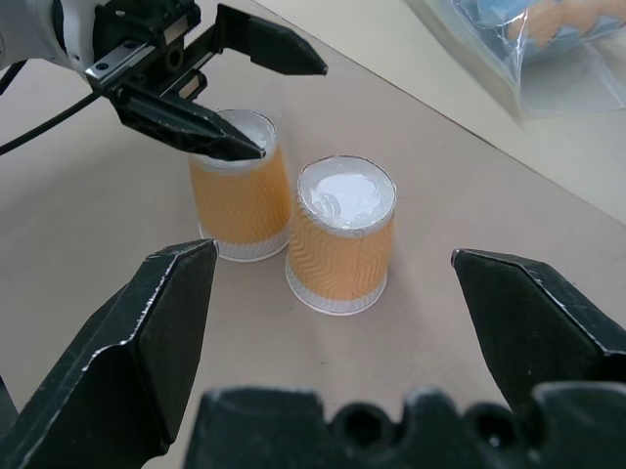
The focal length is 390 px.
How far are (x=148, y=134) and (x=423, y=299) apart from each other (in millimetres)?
198

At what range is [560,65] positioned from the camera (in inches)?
16.69

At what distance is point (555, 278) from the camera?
0.07m

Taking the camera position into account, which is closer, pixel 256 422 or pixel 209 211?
pixel 256 422

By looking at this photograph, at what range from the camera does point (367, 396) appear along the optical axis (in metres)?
0.23

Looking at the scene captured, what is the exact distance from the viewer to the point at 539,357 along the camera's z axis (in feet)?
0.23

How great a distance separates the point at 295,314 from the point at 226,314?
1.79 inches

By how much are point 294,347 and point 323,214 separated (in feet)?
0.31

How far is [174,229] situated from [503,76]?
0.34 m

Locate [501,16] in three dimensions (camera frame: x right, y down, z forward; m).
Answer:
(0.186, -0.212, 0.379)

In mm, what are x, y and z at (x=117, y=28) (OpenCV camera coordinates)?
(-97, -102, 193)

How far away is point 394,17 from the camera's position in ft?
1.56

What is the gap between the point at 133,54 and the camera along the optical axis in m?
0.19

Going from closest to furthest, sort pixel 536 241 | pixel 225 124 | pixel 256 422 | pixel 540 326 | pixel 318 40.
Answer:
pixel 256 422
pixel 540 326
pixel 225 124
pixel 536 241
pixel 318 40

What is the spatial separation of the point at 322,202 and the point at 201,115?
7.3 centimetres

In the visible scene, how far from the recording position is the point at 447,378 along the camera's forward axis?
9.23 inches

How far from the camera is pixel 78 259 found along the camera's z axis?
27.1cm

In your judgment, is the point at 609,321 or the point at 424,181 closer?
the point at 609,321

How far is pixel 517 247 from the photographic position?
0.953 ft

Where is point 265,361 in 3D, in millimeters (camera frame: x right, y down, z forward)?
(-28, 79, 238)

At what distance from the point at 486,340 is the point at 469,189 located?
10.26 inches

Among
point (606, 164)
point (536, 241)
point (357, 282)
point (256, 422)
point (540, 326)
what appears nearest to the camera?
point (256, 422)

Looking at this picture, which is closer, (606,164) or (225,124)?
(225,124)
